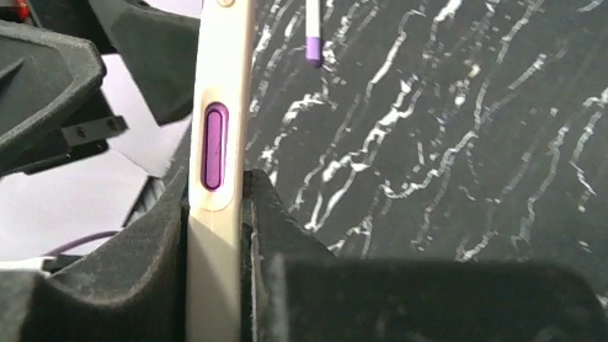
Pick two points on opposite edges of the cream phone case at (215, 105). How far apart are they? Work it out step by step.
True size ~ 1.1 cm
Edge pixels: (195, 105), (247, 107)
Size in pixels = sqrt((247 - 195)**2 + (107 - 105)**2) = 52 px
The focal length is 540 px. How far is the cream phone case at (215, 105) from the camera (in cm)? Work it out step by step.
Depth = focal length * true size / size in pixels = 540 * 1.1 / 52 = 11.4 cm
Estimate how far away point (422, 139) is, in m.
0.375
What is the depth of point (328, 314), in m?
0.034
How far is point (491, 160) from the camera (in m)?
0.320
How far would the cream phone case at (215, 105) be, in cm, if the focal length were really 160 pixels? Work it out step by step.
Depth = focal length * true size / size in pixels = 160 * 1.1 / 52 = 3.4 cm
